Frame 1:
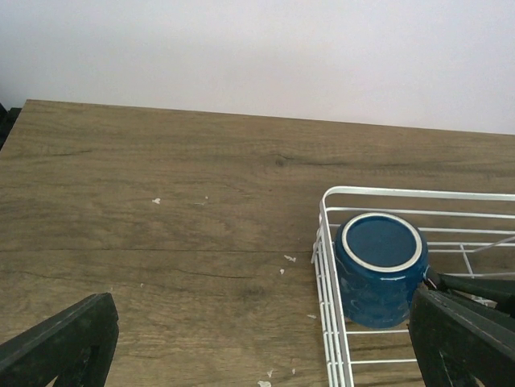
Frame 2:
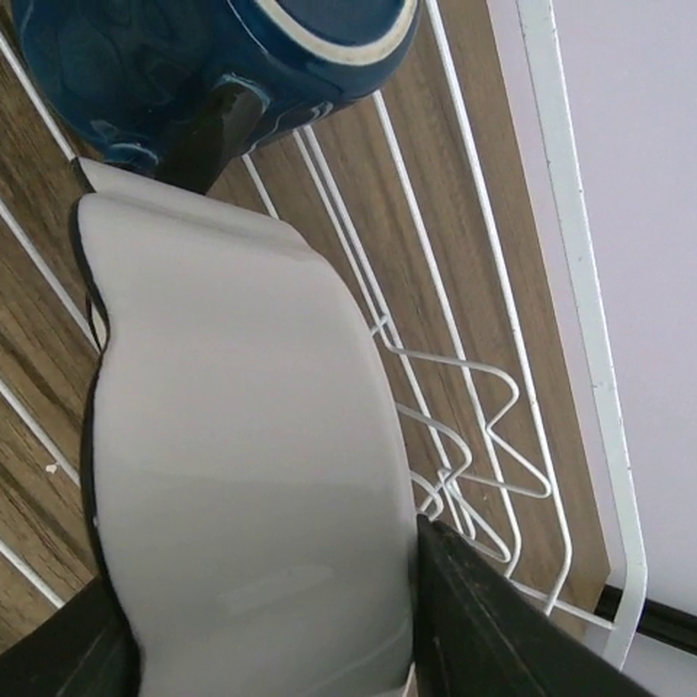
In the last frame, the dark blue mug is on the left.
